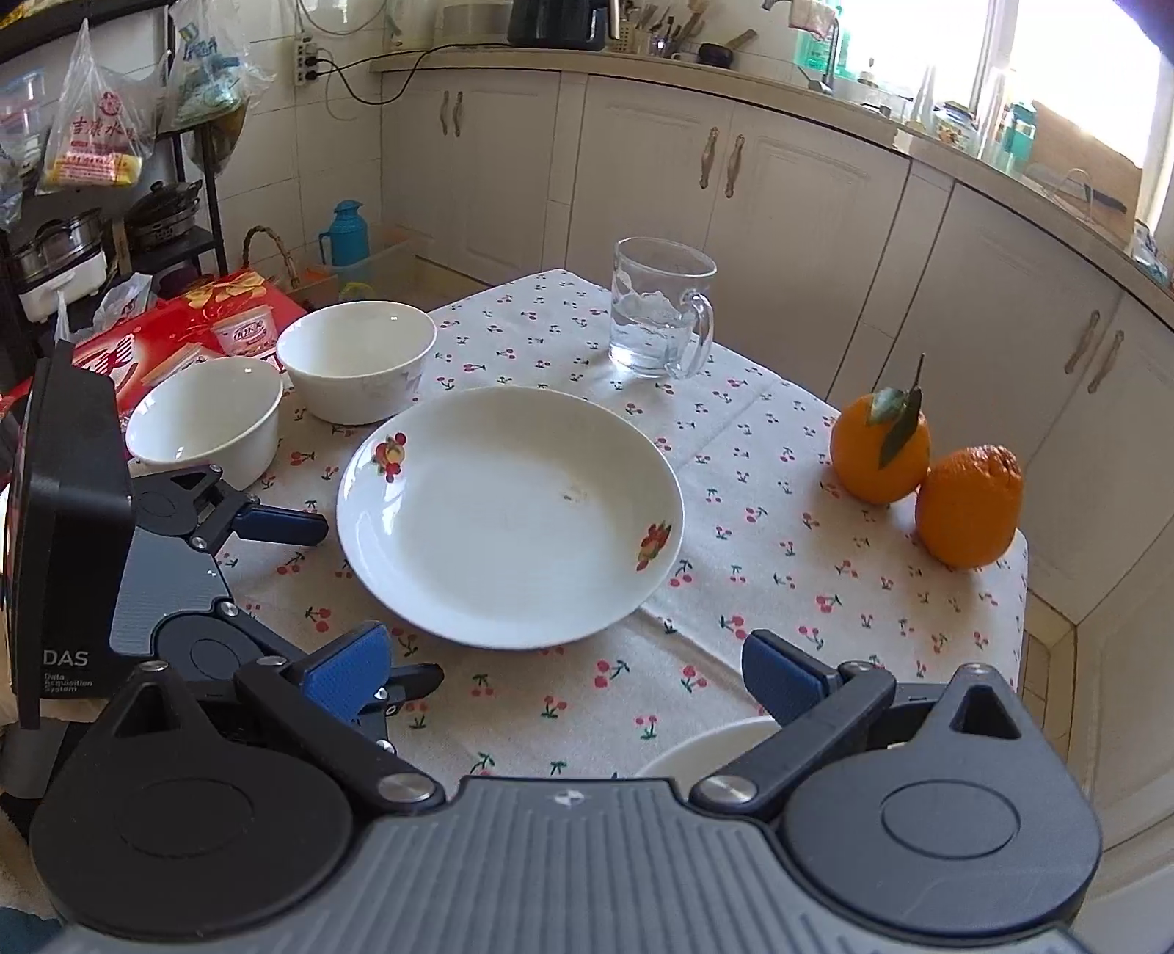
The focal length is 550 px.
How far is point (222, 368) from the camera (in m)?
0.307
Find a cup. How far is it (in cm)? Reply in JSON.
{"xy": [662, 279], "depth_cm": 36.1}
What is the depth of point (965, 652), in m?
0.272
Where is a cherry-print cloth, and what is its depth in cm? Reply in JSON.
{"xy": [780, 551], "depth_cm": 31.6}
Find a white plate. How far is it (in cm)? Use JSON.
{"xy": [503, 518], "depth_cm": 30.8}
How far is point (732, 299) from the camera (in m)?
1.100
